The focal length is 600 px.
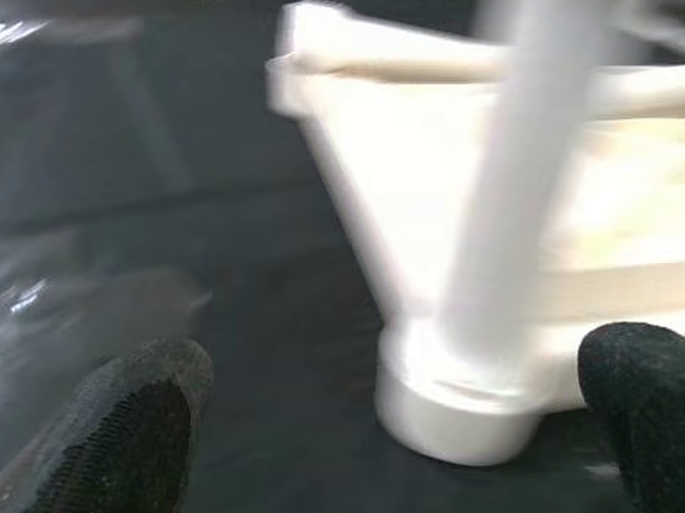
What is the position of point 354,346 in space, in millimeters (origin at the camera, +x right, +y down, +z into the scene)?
(6, 43, 280)

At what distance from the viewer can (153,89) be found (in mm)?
488

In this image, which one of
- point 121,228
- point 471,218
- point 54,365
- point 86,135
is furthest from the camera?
point 86,135

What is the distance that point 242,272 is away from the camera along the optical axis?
317 millimetres

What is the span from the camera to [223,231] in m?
0.347

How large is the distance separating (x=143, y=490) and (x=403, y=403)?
0.166 meters

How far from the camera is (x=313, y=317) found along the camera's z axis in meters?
0.295

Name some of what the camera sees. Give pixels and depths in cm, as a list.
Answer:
- socket (454,409): 21.5 cm

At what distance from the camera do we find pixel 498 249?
18.8 cm

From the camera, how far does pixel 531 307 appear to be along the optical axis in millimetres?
202

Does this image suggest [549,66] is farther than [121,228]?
No

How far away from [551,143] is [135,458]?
0.447ft

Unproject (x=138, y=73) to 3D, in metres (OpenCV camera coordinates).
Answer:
(-0.172, -0.155, 0.511)

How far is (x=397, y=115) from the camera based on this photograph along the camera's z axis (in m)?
0.426

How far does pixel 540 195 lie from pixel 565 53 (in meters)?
0.041

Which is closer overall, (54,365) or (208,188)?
(54,365)

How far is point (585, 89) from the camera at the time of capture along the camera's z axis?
15.4cm

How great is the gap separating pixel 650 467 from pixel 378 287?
9.53 inches
